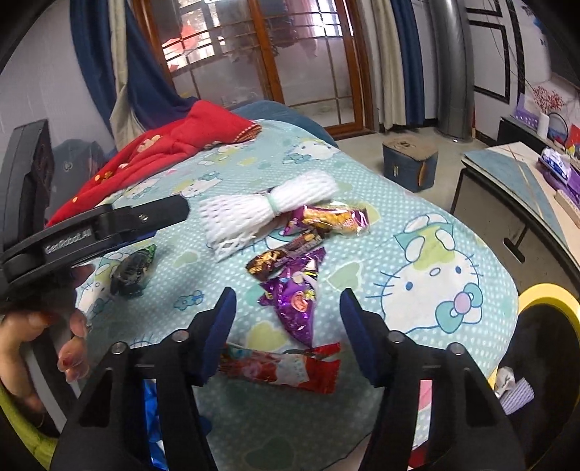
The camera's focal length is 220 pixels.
From the viewpoint of this photo, the purple foil wrapper located at 295,297 is 14 cm away.
From the look of it, the spot at pixel 169,215 is 13 cm from the camera.
The light-blue cartoon-print blanket located at 417,203 lies at roughly 21 cm from the camera.
Out of the spot at pixel 456,121 and the spot at pixel 230,296, the one further from the camera is the spot at pixel 456,121.
Going straight from the light-blue cartoon-print blanket located at 417,203 to the purple foil wrapper located at 295,297 covers 17 cm.
Between the spot at pixel 370,292 and the spot at pixel 423,82, the nearer to the camera turns out to be the spot at pixel 370,292.
Of the spot at pixel 230,125 and the spot at pixel 125,390, the camera is farther from the spot at pixel 230,125.
